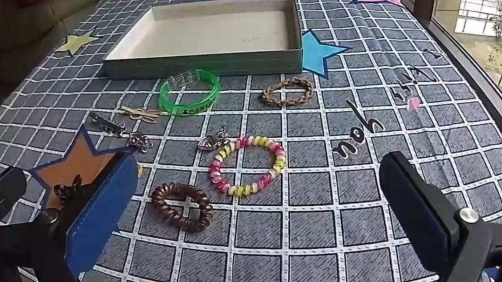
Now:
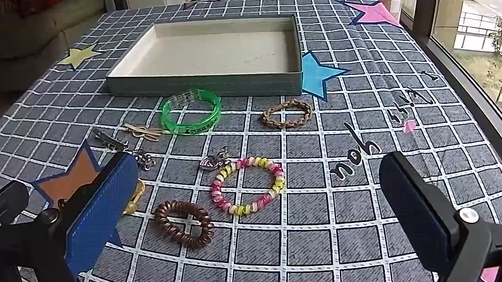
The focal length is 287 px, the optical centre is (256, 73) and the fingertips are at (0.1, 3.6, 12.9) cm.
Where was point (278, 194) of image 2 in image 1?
[279, 174]
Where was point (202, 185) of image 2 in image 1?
[200, 166]
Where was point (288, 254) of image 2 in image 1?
[290, 237]
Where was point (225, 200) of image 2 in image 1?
[224, 181]
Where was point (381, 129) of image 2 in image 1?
[384, 106]
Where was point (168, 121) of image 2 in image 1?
[166, 102]
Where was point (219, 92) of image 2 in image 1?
[218, 71]
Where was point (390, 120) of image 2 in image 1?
[393, 98]
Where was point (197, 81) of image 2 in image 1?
[195, 60]
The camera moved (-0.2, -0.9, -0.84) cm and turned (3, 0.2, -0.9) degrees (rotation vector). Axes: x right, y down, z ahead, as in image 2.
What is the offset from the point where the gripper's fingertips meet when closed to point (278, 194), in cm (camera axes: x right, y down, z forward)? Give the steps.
Match in image 1: (279, 174)
Lens distortion: small
Without the rotation = (279, 174) rotated by (-3, -0.2, 0.9) degrees = (277, 192)
Parallax in y = 192 − 194 = -2 px, too small to triangulate
Depth ≈ 25.1 cm
Right of the camera ≈ 2.0 cm
Down from the camera ≈ 11.4 cm
Offset = (right, down, depth) − fingertips = (2.0, 11.4, 25.1) − (0.1, 3.6, 12.9) = (1.9, 7.8, 12.2) cm
Between the fingers? no
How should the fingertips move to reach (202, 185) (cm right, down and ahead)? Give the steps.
Match in image 1: (200, 166)
Lens distortion: small
Without the rotation = (200, 166) rotated by (-3, -0.2, 0.9) degrees = (196, 182)
Parallax in x = 196 − 202 = -6 px, too small to triangulate
Depth ≈ 26.6 cm
Right of the camera ≈ -5.4 cm
Down from the camera ≈ 11.2 cm
Offset = (right, down, depth) − fingertips = (-5.4, 11.2, 26.6) − (0.1, 3.6, 12.9) = (-5.5, 7.6, 13.7) cm
Between the fingers? no
